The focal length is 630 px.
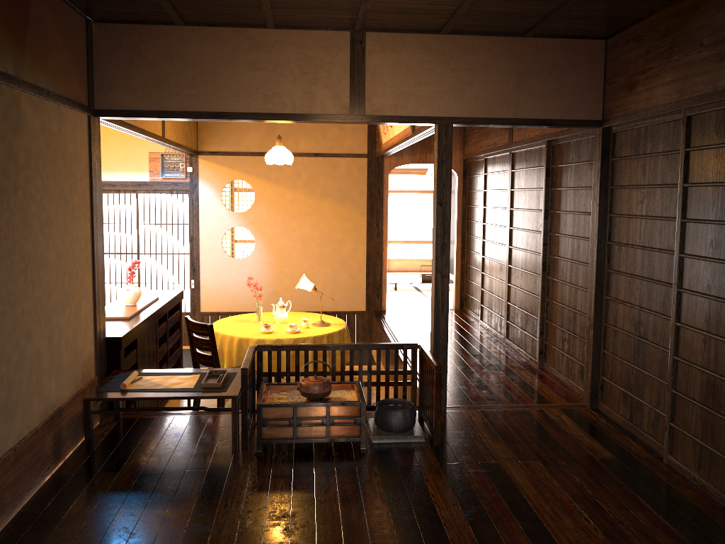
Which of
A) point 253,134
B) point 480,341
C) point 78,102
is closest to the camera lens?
point 78,102

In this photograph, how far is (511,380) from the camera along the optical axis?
5218 millimetres

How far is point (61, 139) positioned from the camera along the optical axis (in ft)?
11.6

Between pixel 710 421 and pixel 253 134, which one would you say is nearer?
pixel 710 421

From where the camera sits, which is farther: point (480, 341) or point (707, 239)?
point (480, 341)

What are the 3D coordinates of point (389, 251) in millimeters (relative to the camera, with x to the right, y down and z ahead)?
(707, -73, 16719)

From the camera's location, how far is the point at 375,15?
3.82m

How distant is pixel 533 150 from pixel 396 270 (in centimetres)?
699

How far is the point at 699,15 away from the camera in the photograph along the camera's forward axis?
10.8ft

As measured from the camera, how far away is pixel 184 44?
407 centimetres

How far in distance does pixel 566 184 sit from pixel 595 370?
1532mm

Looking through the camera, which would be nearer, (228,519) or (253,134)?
(228,519)

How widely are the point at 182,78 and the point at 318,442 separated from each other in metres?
2.46

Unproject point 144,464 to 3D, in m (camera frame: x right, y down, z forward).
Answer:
(-1.22, 1.18, 3.52)

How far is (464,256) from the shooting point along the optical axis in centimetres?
833

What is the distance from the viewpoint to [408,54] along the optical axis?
13.8 feet

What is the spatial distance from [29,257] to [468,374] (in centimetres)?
355

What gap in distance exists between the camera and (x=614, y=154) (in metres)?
4.33

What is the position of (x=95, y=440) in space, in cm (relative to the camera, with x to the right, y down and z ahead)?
(-164, 114, 386)

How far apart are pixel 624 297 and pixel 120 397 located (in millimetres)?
3242

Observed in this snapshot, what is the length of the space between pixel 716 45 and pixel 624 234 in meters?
1.38

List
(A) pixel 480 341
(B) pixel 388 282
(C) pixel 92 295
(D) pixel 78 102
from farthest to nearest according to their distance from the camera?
(B) pixel 388 282, (A) pixel 480 341, (C) pixel 92 295, (D) pixel 78 102

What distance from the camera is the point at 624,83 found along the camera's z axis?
407 cm
